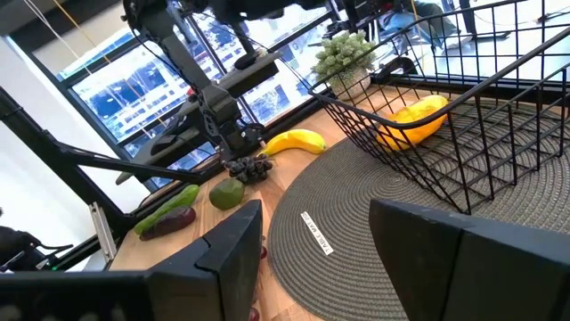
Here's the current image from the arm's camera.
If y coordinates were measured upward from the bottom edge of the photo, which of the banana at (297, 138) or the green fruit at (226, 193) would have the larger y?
the banana
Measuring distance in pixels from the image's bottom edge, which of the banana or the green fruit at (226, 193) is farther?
the banana
